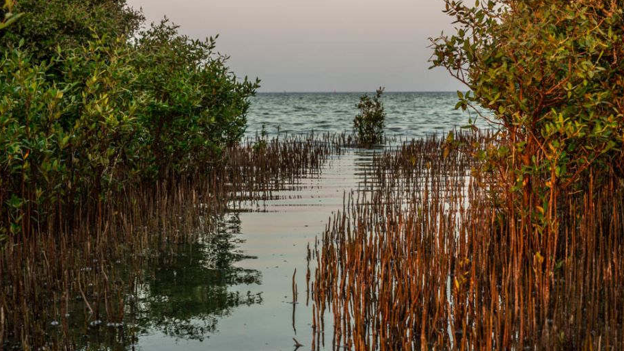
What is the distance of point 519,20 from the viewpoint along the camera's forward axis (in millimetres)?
6206

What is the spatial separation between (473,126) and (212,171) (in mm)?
7043

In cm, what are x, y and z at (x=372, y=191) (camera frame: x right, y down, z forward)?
(104, 27, 1097)

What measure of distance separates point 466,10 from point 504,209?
2.18 m

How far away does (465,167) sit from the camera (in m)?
15.3

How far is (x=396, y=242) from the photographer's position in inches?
245

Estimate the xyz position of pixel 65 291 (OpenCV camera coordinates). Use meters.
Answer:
(-1.88, 0.88, 4.96)

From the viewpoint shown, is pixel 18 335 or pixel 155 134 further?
pixel 155 134

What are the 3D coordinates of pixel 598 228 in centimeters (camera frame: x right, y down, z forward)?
(294, 54, 645)

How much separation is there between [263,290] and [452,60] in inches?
119

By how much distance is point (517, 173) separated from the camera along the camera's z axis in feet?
19.7

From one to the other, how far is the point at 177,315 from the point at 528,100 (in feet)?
12.8

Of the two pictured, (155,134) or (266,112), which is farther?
(266,112)

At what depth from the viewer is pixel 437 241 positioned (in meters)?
6.73

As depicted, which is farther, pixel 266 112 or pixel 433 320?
pixel 266 112

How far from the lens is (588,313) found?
480 cm

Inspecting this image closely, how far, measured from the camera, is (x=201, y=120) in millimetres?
10867

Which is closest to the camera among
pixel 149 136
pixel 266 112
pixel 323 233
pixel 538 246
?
pixel 538 246

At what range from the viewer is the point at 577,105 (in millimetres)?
5858

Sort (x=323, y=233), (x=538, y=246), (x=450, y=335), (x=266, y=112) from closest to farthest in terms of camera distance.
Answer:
(x=450, y=335) → (x=538, y=246) → (x=323, y=233) → (x=266, y=112)

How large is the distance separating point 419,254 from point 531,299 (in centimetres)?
96

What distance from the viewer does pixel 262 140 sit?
14299 mm

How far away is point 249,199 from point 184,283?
17.1 feet
